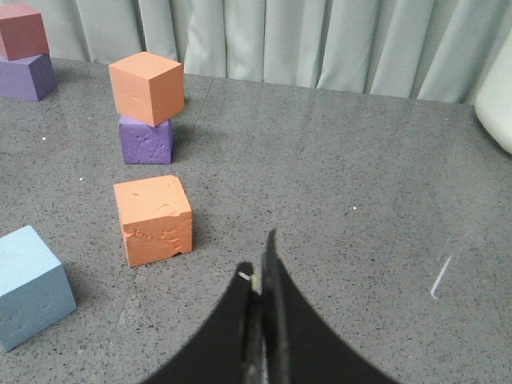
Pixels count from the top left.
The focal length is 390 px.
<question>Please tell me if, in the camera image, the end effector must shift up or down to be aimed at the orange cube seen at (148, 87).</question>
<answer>Up.</answer>
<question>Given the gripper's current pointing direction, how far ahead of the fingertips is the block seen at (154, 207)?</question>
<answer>About 9.4 in.</answer>
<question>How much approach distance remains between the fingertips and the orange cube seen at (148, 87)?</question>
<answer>About 13.9 in.</answer>
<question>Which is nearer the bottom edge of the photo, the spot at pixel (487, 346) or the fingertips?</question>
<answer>The spot at pixel (487, 346).</answer>
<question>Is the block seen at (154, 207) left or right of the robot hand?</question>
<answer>Left.</answer>
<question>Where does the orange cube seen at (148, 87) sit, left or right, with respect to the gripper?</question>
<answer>Left.</answer>
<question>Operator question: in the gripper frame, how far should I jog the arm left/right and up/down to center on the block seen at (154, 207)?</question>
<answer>Left by 3.8 in, down by 3.2 in.</answer>
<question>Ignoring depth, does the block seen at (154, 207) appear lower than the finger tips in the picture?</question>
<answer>No.</answer>
